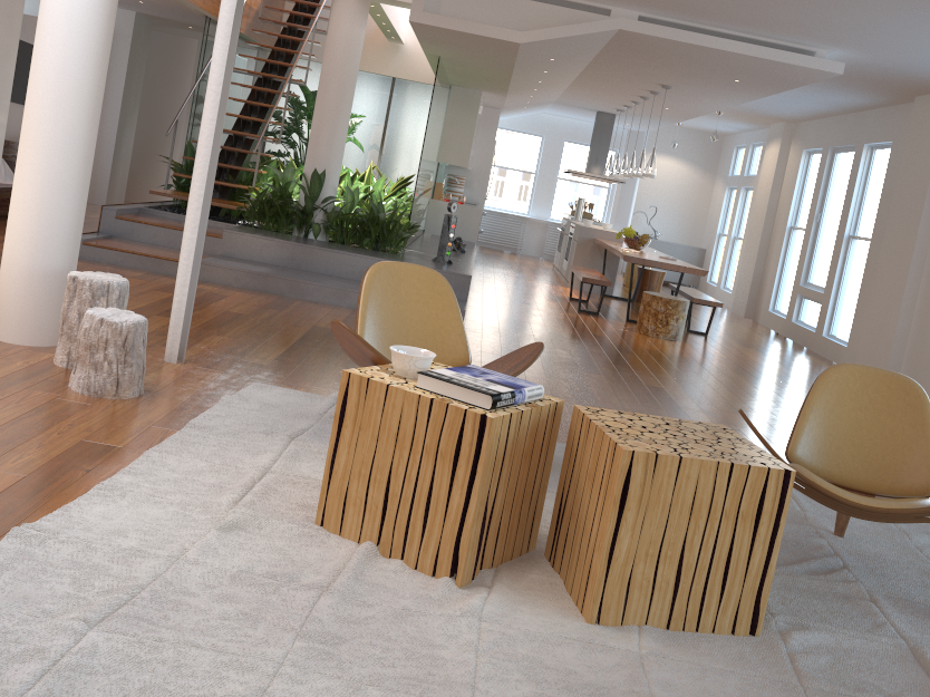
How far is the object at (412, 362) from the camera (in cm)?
317.9
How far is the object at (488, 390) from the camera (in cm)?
311.0
